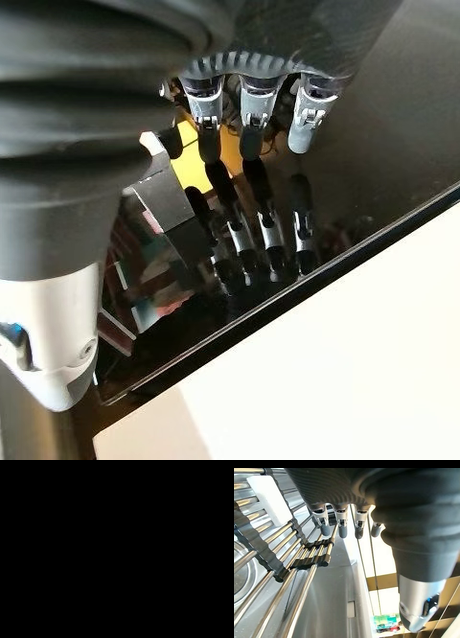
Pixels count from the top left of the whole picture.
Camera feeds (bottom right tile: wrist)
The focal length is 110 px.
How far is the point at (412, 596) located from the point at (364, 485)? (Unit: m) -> 0.066m
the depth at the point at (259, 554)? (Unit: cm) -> 13.7cm
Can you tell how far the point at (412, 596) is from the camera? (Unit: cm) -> 6.4cm
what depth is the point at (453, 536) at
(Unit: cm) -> 5.0cm
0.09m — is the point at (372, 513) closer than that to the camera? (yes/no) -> Yes
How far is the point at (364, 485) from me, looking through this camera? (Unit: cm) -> 5.8cm
